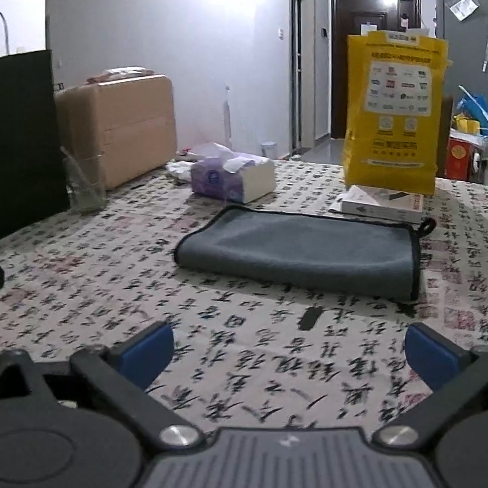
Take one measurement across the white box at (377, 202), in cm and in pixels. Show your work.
Actual span ≈ 13.4 cm
Edges: (341, 197), (423, 210)
Span in the image = √((423 - 341)² + (210 - 197)²) = 83 px
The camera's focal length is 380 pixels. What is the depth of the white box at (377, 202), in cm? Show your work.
Distance = focal length × actual span / span in the image = 380 × 13.4 / 83 = 61.3 cm
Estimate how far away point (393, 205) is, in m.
0.579
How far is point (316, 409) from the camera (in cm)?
25.9
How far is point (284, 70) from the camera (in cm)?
338.2
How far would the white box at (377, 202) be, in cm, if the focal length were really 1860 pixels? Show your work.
Distance = focal length × actual span / span in the image = 1860 × 13.4 / 83 = 300.3 cm
